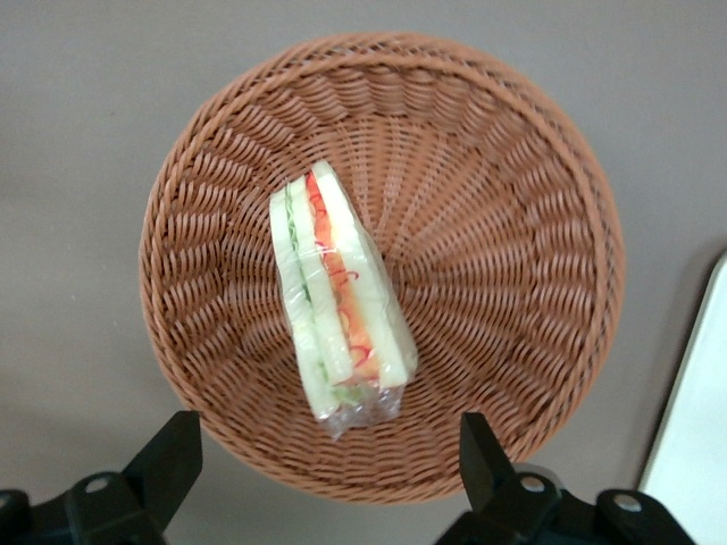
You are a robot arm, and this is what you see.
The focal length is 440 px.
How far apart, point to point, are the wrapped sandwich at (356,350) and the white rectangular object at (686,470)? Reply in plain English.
From the wrapped sandwich at (356,350) to the white rectangular object at (686,470) it is 31.0cm.
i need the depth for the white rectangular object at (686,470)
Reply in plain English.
The camera sees the white rectangular object at (686,470) at a depth of 34.1cm.
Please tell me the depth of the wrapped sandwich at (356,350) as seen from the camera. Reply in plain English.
Along the camera's viewing axis, the wrapped sandwich at (356,350) is 20.6cm out.
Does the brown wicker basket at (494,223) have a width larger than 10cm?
yes
